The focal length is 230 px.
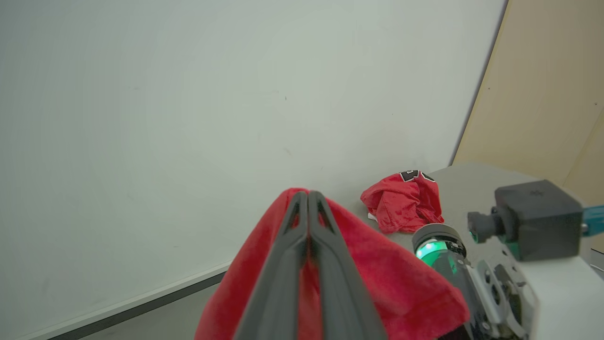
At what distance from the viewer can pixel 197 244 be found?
0.665m

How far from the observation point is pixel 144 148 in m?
0.496

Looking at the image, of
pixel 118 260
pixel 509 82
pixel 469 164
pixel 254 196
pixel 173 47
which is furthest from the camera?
pixel 509 82

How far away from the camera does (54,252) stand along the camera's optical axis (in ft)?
1.509

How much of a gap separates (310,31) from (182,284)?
2.663ft

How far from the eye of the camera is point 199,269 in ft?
2.305

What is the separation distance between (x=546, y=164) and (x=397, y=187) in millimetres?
1095

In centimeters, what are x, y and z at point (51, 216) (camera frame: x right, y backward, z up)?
(-50.7, -43.6, -7.1)

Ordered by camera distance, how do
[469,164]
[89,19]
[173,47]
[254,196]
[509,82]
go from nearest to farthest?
[89,19], [173,47], [254,196], [469,164], [509,82]

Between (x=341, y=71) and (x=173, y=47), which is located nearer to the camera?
(x=173, y=47)

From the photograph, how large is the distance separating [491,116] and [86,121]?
5.461 ft

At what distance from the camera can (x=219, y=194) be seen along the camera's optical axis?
647 mm

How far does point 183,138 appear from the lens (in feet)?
1.762

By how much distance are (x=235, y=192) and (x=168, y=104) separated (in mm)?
290

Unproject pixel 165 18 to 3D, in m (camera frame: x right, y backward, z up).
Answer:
(-0.269, -0.433, 0.318)

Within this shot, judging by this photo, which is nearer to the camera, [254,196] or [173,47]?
[173,47]

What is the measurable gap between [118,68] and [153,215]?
1.084 feet

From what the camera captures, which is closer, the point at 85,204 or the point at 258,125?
the point at 85,204

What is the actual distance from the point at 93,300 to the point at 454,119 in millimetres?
1764

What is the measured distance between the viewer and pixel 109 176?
47.5 centimetres

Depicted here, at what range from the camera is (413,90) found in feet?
3.291

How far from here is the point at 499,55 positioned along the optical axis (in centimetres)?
113.3

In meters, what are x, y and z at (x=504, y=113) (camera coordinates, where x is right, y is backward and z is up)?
(1.055, -1.163, 0.355)
